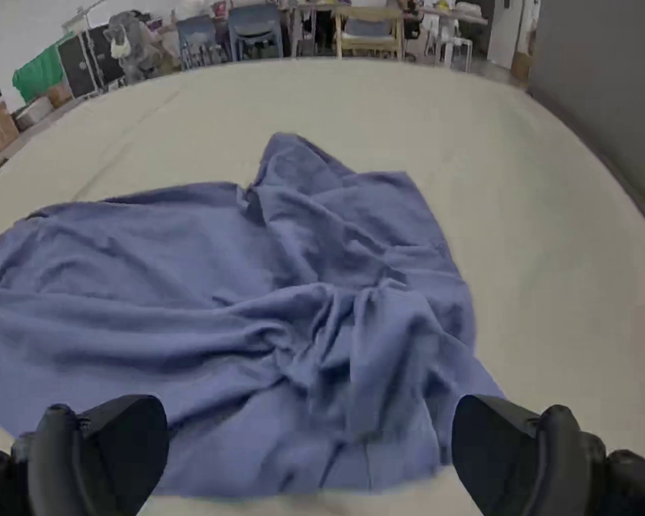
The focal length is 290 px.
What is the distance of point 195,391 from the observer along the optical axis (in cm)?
17.0

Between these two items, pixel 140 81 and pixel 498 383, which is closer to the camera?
pixel 498 383

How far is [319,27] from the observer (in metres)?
3.23

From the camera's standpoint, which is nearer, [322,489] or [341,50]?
[322,489]

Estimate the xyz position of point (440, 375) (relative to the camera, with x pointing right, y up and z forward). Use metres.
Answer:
(0.078, -0.076, 0.170)

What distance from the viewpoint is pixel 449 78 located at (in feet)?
2.40

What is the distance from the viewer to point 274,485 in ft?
0.45

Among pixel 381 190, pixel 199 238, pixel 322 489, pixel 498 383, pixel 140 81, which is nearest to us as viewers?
pixel 322 489

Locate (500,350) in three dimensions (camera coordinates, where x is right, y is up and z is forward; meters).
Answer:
(0.141, -0.071, 0.192)

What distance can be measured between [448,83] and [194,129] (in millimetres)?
689

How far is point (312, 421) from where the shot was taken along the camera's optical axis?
0.16 m

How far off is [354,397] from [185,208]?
25.7 cm

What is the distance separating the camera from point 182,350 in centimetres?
18.6

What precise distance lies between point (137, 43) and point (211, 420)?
4.06 m

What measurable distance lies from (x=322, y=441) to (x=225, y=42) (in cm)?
385.1

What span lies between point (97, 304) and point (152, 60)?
13.282ft

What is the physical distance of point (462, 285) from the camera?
0.731 ft

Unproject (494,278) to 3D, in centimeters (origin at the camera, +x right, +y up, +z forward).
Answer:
(15.9, -1.7, 23.7)

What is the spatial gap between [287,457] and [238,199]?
0.806 feet

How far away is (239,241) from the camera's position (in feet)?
0.85

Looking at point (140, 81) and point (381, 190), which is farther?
point (140, 81)

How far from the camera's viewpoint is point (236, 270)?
23.8 cm

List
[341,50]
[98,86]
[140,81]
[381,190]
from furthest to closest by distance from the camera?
[98,86]
[140,81]
[341,50]
[381,190]
